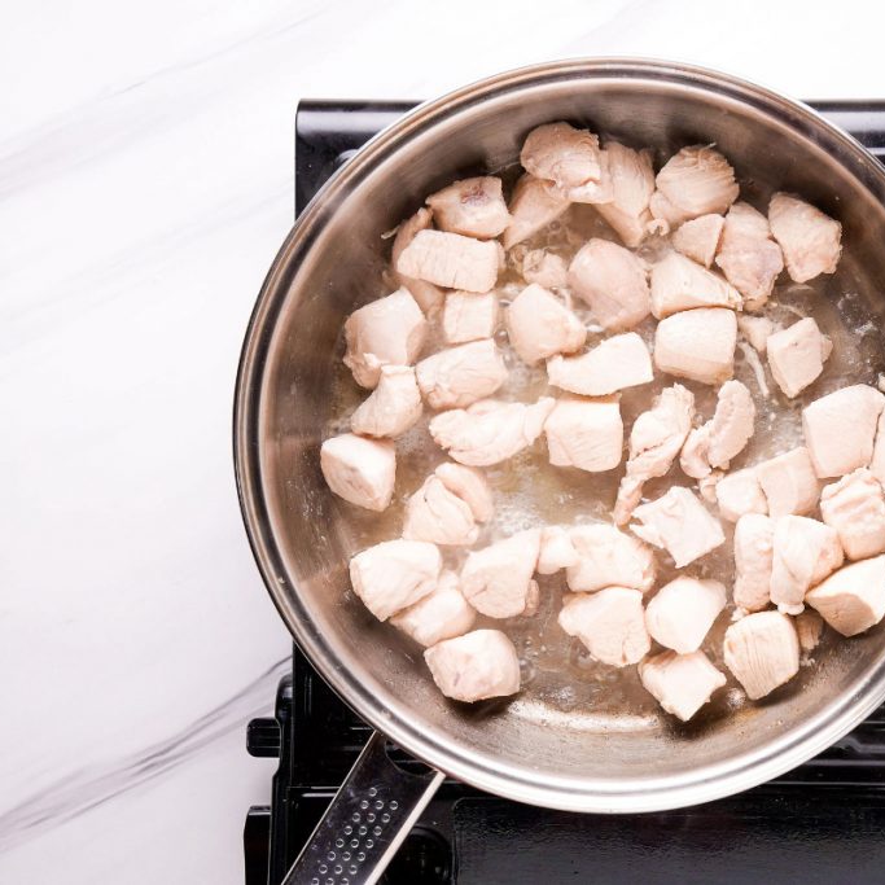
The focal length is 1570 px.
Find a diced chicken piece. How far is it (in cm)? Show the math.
Pixel: (655, 446)
Edge pixels: (614, 521), (683, 388)
Size in pixels = sqrt((683 - 614)^2 + (521 - 388)^2) = 150 px
True size: about 5.5 cm
Distance = focal length * true size / size in pixels = 1570 * 5.5 / 150 = 57.6 cm
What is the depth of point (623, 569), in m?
0.564
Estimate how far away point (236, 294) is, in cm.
60.1
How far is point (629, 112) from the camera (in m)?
0.552
